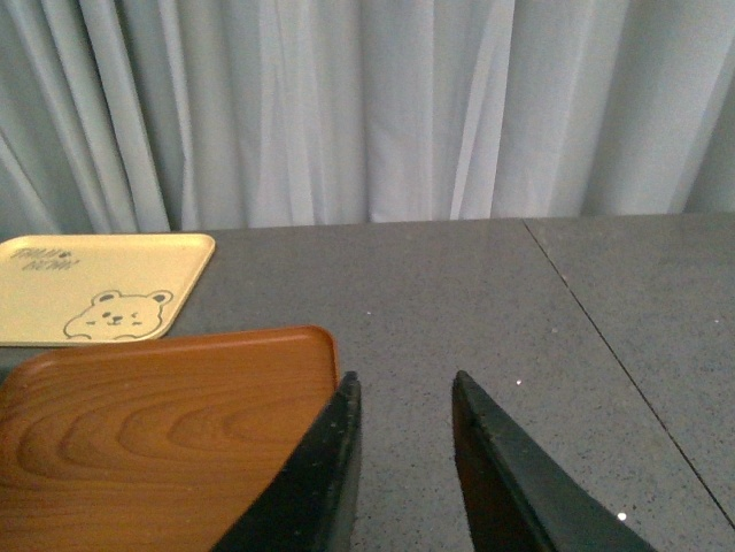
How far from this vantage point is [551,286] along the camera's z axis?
54.9 cm

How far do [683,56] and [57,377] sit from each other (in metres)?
0.80

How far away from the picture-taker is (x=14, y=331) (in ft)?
1.60

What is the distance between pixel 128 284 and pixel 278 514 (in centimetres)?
57.8

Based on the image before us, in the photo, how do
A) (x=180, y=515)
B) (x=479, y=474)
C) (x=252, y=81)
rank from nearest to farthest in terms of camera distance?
(x=479, y=474) < (x=180, y=515) < (x=252, y=81)

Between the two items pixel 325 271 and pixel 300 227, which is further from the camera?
pixel 300 227

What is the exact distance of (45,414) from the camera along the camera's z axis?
39.5cm

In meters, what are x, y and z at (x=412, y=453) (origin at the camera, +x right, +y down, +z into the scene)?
(0.035, 0.135, 0.359)

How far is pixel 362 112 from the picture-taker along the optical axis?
23.93 inches

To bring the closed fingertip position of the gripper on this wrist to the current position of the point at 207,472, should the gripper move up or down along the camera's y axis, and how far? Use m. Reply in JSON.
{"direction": "down", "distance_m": 0.123}

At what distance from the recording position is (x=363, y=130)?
0.62 m

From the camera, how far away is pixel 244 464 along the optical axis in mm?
352

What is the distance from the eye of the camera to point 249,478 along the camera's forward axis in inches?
13.45

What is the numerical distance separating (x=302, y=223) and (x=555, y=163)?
374 mm

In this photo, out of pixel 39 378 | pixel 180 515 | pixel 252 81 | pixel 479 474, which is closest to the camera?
pixel 479 474

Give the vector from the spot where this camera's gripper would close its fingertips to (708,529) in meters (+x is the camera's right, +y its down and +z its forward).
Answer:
(0.221, 0.144, 0.205)

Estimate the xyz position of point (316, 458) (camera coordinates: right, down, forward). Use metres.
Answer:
(-0.008, 0.028, 0.071)

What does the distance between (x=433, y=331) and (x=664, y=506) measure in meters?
0.24

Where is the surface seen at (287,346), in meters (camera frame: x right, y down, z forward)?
(-0.081, 0.066, 0.463)

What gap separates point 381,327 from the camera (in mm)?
490

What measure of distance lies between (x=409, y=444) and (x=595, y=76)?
1.763 feet

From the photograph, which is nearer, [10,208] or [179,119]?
[179,119]

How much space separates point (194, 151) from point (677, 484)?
0.64 meters

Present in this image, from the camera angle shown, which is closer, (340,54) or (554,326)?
(554,326)

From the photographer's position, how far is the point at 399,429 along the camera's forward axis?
37.9 cm

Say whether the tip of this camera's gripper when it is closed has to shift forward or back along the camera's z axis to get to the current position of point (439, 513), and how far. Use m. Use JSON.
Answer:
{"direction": "forward", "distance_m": 0.218}

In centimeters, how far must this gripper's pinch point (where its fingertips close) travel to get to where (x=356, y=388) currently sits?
1.2
